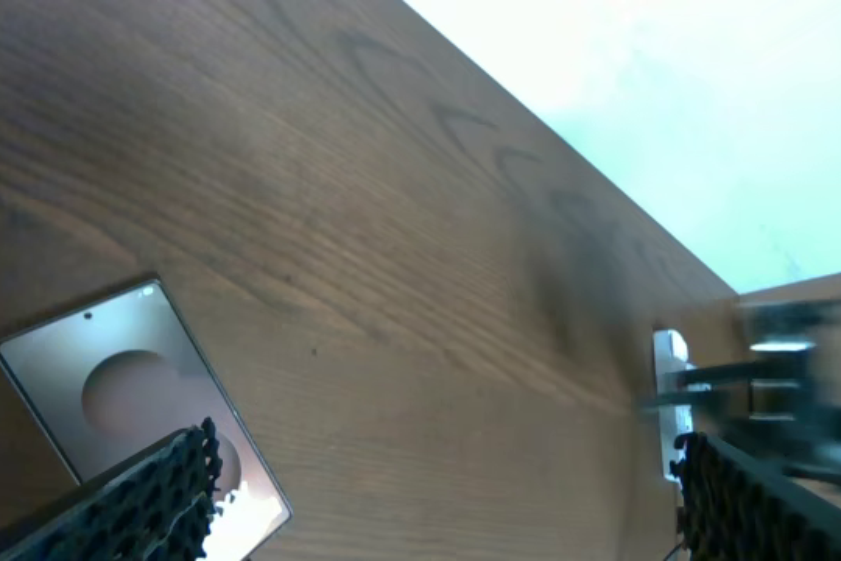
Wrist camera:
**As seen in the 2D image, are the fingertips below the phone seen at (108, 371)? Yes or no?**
Yes.

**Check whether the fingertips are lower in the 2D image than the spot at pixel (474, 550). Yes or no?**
No.

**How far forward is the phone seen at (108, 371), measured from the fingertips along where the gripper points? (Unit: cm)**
13.7 centimeters.

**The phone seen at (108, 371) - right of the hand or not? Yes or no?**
No.

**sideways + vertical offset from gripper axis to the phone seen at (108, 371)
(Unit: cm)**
Left 17.8 centimeters and down 8.1 centimeters.

